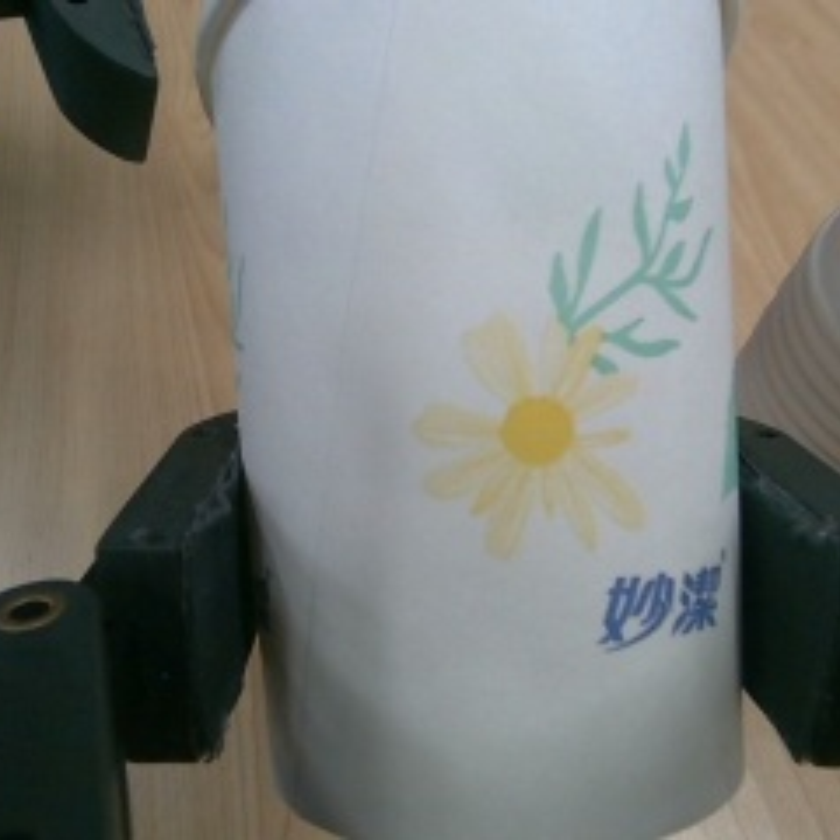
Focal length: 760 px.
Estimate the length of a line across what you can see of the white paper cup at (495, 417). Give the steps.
True size ≈ 5.2 cm
Edge pixels: (241, 426), (734, 409)
Apparent size = sqrt((734 - 241)^2 + (426 - 409)^2) = 493 px
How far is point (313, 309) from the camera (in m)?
0.072
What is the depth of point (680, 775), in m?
0.078
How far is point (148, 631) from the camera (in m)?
0.069
